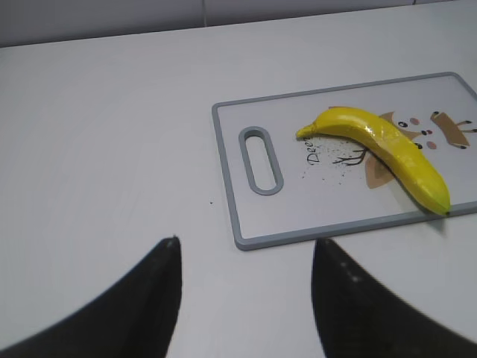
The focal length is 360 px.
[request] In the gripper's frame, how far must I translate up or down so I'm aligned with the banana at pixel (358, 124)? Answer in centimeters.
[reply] Down by 3.2 centimeters.
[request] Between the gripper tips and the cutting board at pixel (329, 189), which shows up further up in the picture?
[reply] The cutting board at pixel (329, 189).
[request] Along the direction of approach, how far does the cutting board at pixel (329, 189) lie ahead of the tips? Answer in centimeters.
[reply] Around 27.8 centimeters.
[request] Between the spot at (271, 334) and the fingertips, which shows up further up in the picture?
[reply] The fingertips.
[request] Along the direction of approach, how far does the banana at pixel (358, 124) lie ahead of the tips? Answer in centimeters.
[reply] Around 32.7 centimeters.
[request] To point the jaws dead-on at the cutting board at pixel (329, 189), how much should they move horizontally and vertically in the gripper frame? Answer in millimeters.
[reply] Right by 96 millimeters / down by 95 millimeters.
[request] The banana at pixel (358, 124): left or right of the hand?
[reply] Right.
